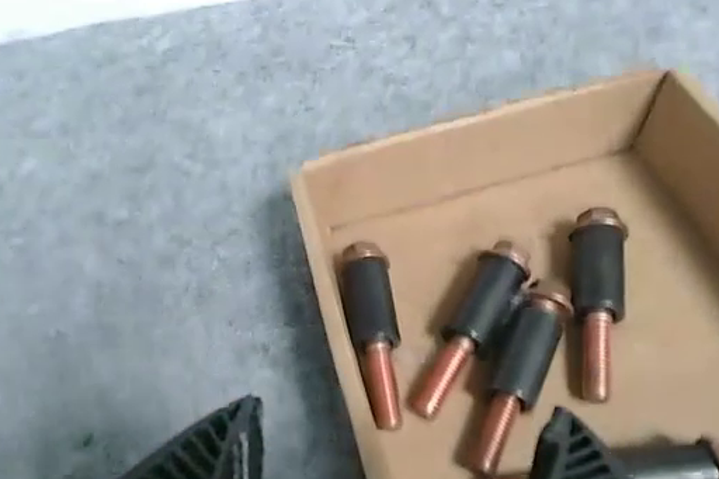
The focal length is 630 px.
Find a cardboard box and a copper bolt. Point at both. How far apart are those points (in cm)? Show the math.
Cardboard box: at (638, 143), depth ≈ 26.7 cm
Copper bolt: at (457, 351), depth ≈ 22.2 cm
Gap in the image plane ≈ 12.0 cm
Depth gap = 26.7 - 22.2 = 4.5 cm
Straight-line distance = sqrt(gap in the image plane^2 + depth gap^2) = sqrt(12.0^2 + 4.5^2) = 12.8 cm
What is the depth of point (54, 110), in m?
0.35
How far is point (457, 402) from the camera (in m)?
0.22
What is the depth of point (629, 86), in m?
0.24
